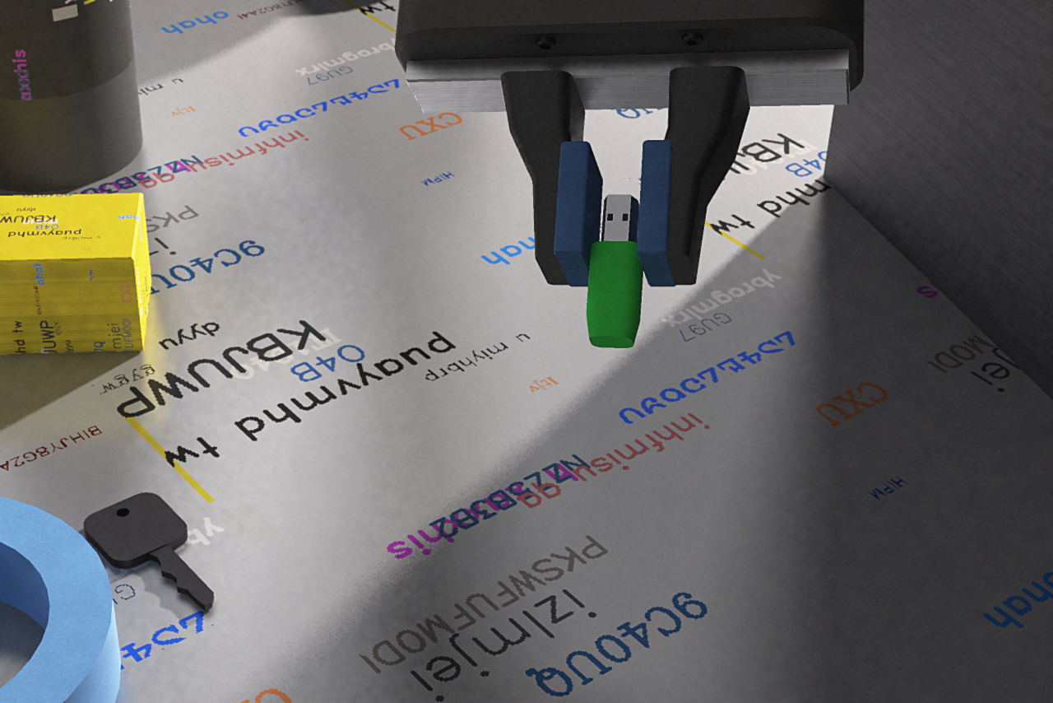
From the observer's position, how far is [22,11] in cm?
65.5

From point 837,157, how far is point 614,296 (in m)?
0.335

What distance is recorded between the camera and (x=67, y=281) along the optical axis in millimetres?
595

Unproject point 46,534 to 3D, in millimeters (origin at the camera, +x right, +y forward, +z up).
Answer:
(-134, 501, -51)

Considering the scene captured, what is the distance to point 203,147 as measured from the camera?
2.401 feet

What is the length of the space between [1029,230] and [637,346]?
0.138 metres

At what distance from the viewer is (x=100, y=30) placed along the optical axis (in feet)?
2.221

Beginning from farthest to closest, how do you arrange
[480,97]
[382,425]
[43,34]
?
1. [43,34]
2. [382,425]
3. [480,97]

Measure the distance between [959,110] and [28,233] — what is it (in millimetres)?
324

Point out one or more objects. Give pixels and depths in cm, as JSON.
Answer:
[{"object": "key", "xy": [146, 541], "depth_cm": 53.1}]

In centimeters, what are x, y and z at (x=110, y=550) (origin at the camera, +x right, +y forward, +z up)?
(-12.2, 52.7, -5.8)

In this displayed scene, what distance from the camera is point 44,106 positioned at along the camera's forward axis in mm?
678

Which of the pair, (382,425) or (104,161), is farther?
(104,161)

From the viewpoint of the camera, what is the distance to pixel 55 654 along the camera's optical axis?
1.521ft

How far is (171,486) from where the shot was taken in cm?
55.7

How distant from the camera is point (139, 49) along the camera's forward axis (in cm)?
80.2

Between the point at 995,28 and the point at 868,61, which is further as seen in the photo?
the point at 868,61

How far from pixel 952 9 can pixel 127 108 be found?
317 millimetres
